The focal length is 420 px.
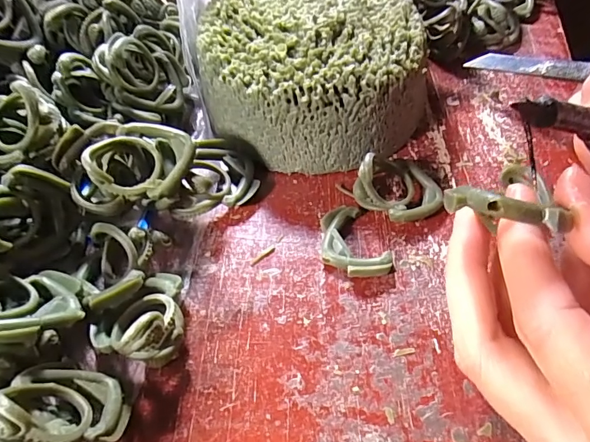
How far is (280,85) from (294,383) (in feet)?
0.374

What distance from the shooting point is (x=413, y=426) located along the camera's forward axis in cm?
13.4

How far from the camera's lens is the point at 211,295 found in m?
0.170

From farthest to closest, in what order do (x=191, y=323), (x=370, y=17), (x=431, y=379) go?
1. (x=370, y=17)
2. (x=191, y=323)
3. (x=431, y=379)

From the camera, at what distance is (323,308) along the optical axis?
6.40 inches

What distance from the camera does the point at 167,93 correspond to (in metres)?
0.211

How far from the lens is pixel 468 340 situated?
0.115 m

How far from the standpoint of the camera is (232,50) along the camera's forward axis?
0.185 m

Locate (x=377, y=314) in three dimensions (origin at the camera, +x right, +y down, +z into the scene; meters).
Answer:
(0.032, 0.036, 0.158)

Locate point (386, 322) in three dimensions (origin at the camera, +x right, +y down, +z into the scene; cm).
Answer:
(3.5, 3.9, 15.6)

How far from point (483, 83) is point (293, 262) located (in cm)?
15.0

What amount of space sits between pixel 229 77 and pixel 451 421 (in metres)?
0.156

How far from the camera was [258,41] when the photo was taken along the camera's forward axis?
7.43 inches

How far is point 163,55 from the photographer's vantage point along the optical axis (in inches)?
8.39

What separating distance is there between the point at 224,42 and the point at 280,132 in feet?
0.143

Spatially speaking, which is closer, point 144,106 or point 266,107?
point 266,107

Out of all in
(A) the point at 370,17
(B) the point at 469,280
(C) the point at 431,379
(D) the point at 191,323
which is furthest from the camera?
(A) the point at 370,17

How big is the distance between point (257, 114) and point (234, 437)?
12.4 cm

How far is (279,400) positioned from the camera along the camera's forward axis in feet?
0.474

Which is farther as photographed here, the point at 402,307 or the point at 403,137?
the point at 403,137

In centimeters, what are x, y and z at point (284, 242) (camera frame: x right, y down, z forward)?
(-0.4, 0.9, 18.1)

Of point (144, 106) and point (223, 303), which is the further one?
point (144, 106)

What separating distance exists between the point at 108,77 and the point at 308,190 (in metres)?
0.099
